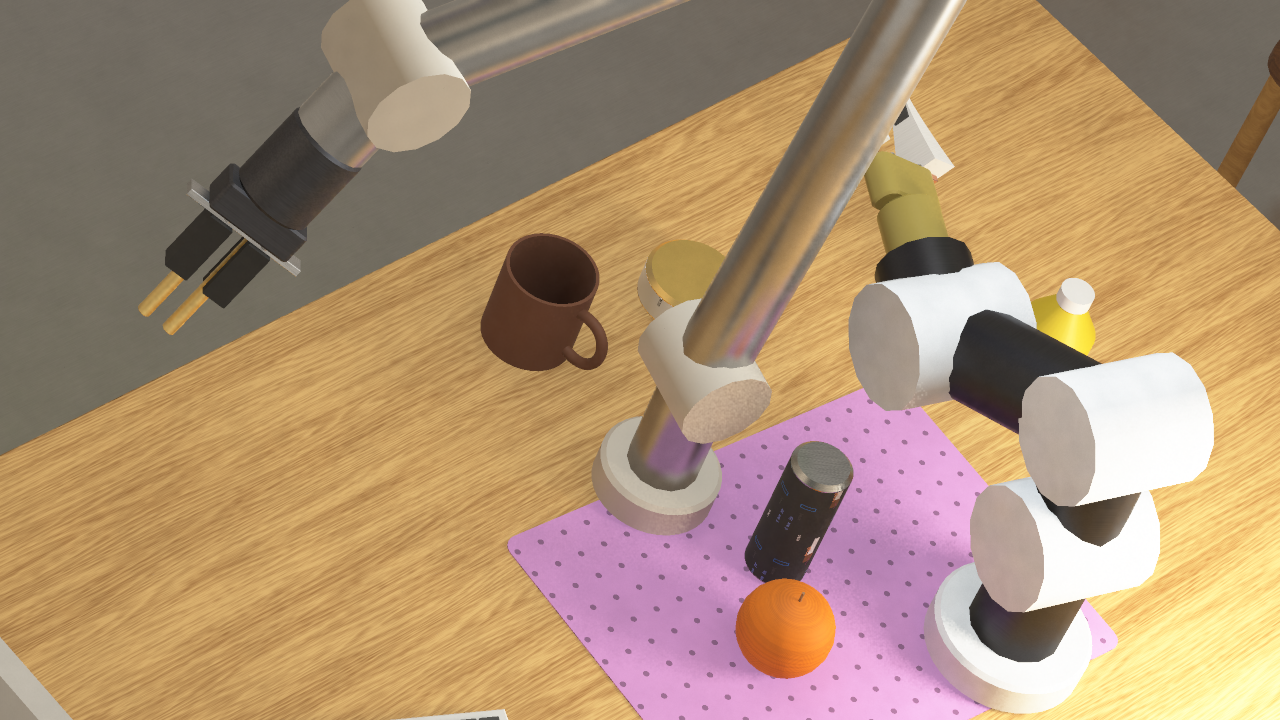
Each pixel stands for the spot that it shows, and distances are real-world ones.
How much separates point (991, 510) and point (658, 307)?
0.396m

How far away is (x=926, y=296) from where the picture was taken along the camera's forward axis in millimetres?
3768

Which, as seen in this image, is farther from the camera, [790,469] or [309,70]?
[309,70]

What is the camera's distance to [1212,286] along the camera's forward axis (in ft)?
14.033

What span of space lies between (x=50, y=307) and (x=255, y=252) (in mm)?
1761

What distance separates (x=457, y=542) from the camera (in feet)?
12.553

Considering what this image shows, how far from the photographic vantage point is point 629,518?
3877mm

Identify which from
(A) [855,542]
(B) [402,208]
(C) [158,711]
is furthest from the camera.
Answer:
(B) [402,208]

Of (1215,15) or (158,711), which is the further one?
(1215,15)

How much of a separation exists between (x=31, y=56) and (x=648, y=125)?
73.3 centimetres

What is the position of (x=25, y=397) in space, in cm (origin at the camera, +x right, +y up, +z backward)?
(-65.3, -4.0, -503.1)

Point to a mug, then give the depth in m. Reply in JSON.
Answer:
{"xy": [543, 305], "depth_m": 3.911}

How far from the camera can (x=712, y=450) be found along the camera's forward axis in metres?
3.924

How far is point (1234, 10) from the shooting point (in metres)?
6.015

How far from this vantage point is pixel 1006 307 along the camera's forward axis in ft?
12.437

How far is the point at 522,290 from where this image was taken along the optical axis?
3.912 m

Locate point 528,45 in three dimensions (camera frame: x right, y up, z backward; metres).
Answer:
(-0.079, 0.222, -3.339)

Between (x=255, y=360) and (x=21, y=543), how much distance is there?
0.292 m
